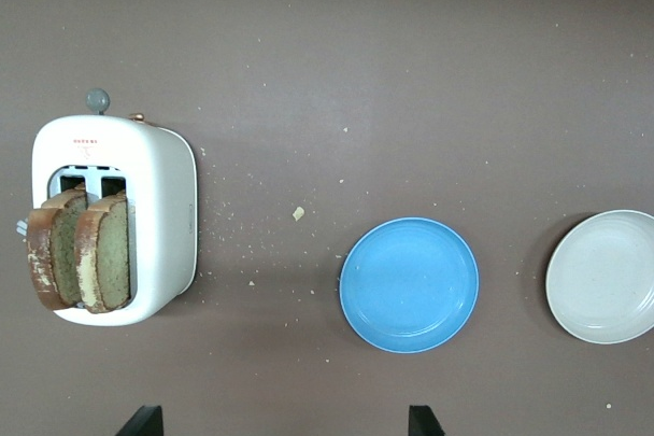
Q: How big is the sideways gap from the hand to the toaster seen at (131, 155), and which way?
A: Left by 0.174 metres.
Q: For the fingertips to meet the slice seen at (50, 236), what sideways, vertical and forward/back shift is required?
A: Left by 0.223 metres, up by 0.062 metres, forward by 0.207 metres.
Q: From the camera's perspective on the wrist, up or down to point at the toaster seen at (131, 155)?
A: Up.
